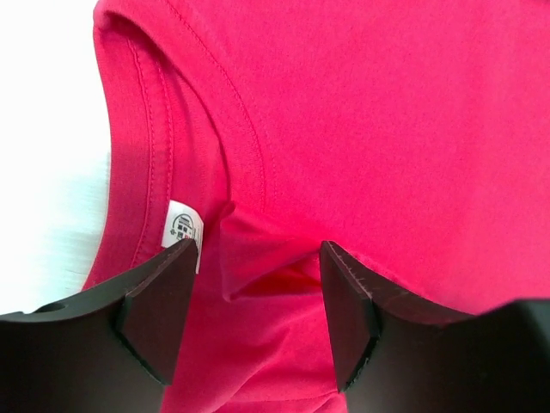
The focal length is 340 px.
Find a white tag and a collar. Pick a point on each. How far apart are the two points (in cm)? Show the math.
White tag: pixel (182, 228), depth: about 16.8 cm
Collar: pixel (146, 129), depth: about 15.2 cm
Difference across the image: about 4.7 cm
Depth difference = 16.8 - 15.2 = 1.6 cm
Straight-line distance = sqrt(difference across the image^2 + depth difference^2) = sqrt(4.7^2 + 1.6^2) = 5.0 cm
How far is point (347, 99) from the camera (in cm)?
17.7
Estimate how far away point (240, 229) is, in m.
0.17
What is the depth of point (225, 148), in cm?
16.3
